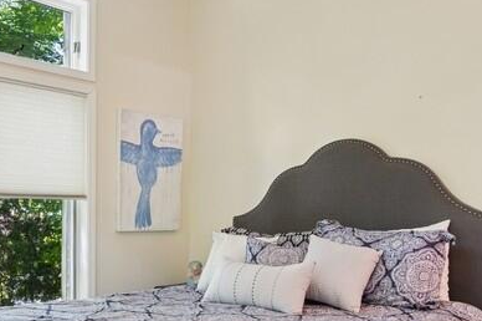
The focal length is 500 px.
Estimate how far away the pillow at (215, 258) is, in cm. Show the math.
Opposite edges: (223, 232), (203, 293)
Physical size ≈ 34.5 cm
Size in the image = √((223 − 203)² + (293 − 232)²) = 64 px
Depth = focal length × physical size / size in the image = 500 × 34.5 / 64 = 269.5 cm
